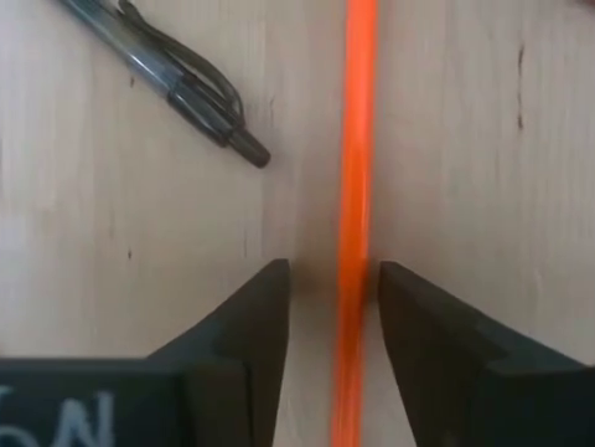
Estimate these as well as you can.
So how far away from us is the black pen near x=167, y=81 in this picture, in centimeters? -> 8.2 cm
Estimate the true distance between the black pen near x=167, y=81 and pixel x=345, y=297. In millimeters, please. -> 58 mm
